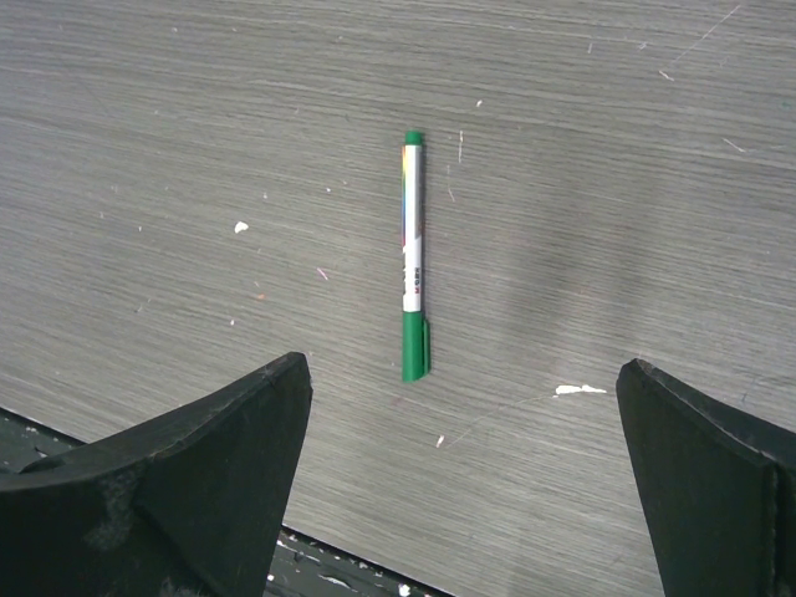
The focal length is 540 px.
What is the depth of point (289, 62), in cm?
31.9
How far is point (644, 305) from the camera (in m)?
0.28
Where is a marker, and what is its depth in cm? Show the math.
Pixel: (416, 326)
Opposite edges: (416, 132), (416, 379)
Size in the image = 379 − 132 = 247 px
Real size ≈ 14.0 cm
Depth = focal length × real size ÷ size in the image = 540 × 14.0 ÷ 247 = 30.6 cm
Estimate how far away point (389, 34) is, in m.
0.30
